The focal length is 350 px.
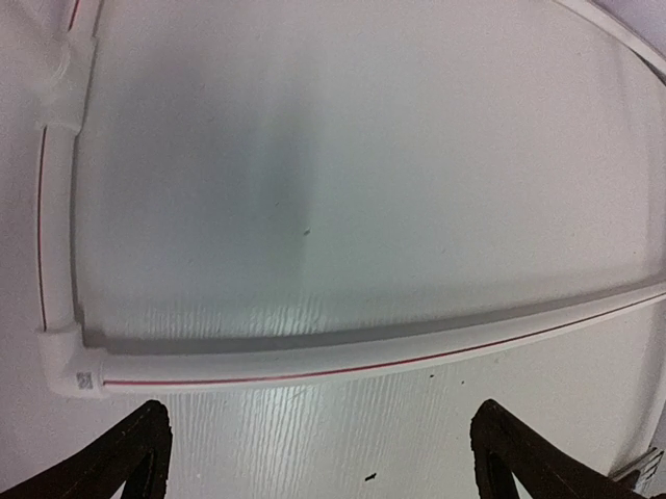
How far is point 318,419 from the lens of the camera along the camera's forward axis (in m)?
0.244

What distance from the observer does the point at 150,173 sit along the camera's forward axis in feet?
0.687

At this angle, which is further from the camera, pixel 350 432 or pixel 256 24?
pixel 350 432

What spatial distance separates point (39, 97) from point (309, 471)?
34.8 centimetres

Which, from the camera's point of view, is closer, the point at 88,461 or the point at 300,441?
the point at 88,461

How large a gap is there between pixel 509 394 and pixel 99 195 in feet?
1.268

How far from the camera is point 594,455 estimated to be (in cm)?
35.7

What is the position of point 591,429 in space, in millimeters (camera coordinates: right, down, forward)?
(370, 259, 345)

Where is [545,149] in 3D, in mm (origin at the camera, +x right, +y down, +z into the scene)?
(218, -92, 293)

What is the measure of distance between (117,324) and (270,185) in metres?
0.141

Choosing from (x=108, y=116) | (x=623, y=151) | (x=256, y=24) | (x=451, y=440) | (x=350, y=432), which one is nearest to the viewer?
(x=108, y=116)

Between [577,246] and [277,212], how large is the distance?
0.309 meters

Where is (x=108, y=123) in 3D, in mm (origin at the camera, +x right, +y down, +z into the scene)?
(-146, -81, 200)

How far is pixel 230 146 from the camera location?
222mm

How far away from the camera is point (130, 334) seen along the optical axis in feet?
0.685

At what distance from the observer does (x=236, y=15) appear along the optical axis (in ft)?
0.715

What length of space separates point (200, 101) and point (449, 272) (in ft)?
0.730

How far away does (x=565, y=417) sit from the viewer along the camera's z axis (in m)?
0.323

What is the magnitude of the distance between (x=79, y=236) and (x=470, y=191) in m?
0.294

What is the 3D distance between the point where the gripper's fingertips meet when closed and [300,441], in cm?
17.9

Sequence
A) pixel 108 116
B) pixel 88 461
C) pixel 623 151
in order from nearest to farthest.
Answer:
pixel 88 461 < pixel 108 116 < pixel 623 151

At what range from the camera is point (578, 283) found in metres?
0.312

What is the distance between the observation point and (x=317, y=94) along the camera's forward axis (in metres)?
0.235

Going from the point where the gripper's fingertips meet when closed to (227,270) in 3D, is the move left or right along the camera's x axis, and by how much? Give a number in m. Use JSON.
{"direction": "left", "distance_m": 0.063}

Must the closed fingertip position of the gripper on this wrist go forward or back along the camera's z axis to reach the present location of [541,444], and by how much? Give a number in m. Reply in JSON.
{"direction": "back", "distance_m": 0.030}

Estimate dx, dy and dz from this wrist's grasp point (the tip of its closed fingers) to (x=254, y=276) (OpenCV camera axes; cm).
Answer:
(-4.6, -3.0, 13.5)
